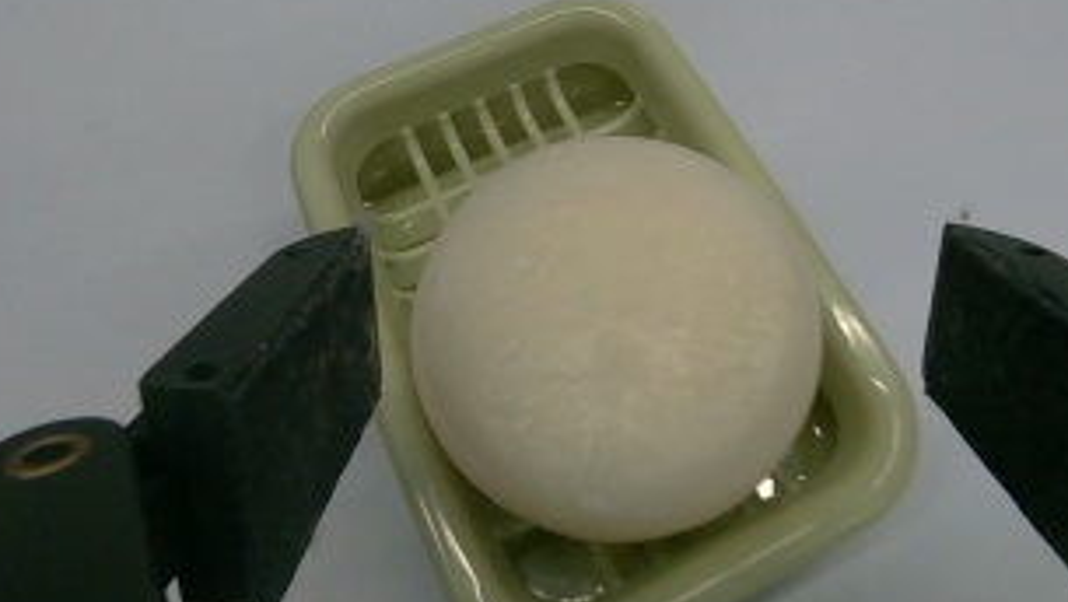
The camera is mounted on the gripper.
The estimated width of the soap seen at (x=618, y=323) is 6 centimeters.
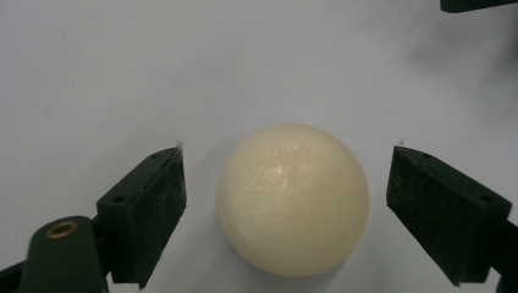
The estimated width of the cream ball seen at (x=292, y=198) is 6 centimeters.
